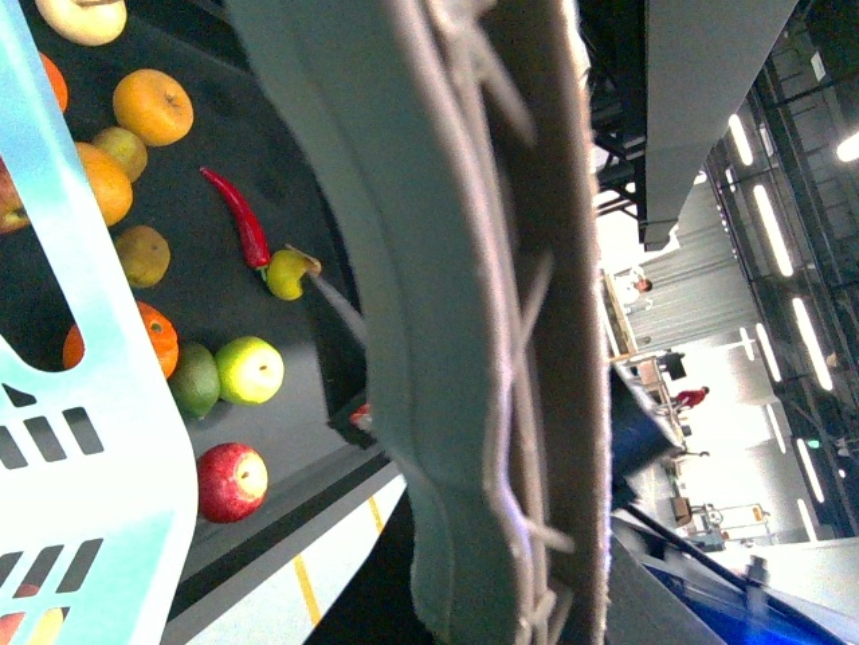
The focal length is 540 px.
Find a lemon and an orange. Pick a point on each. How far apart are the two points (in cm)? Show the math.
Lemon: at (141, 247), depth ~ 53.4 cm
Orange: at (153, 108), depth ~ 57.8 cm
Difference in the image plane ~ 15.9 cm
Depth difference = 57.8 - 53.4 = 4.4 cm
Distance = sqrt(difference in the image plane**2 + depth difference**2) = sqrt(15.9**2 + 4.4**2) = 16.5 cm
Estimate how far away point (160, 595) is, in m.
0.21
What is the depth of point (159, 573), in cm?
21.0
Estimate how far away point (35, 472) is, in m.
0.22
